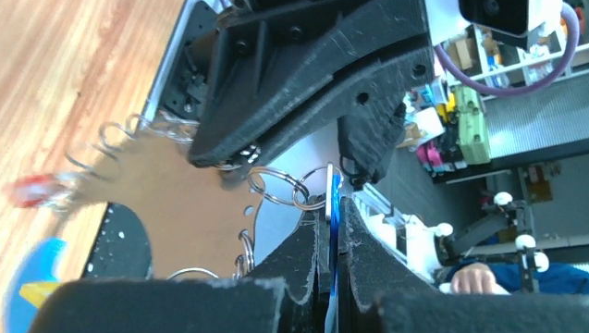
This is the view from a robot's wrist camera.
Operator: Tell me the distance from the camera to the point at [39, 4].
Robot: 425 mm
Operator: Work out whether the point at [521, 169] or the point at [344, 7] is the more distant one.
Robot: The point at [521, 169]
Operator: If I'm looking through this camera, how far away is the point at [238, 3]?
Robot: 204 mm
